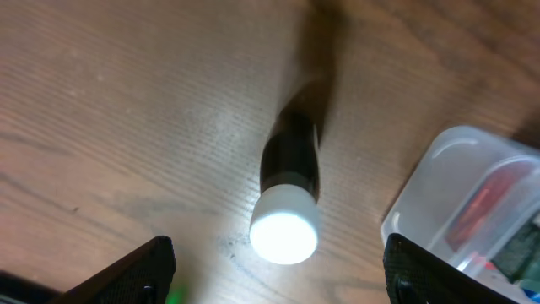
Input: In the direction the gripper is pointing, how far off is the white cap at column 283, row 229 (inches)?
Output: Looks like 0.6 inches.
